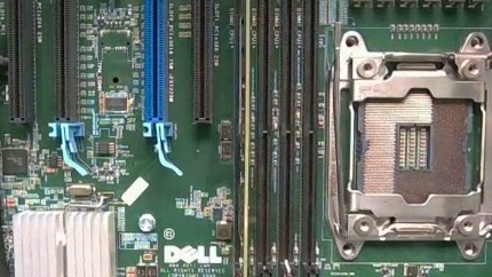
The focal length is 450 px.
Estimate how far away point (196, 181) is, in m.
0.21
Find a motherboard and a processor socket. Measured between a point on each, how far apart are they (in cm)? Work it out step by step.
Motherboard: at (252, 85), depth ≈ 20.4 cm
Processor socket: at (412, 135), depth ≈ 20.3 cm
Difference across the image ≈ 7.6 cm
Depth difference = 20.4 - 20.3 = 0.1 cm
Distance = √(difference across the image² + depth difference²) = √(7.6² + 0.1²) = 7.6 cm
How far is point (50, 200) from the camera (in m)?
0.21
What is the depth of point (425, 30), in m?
0.20
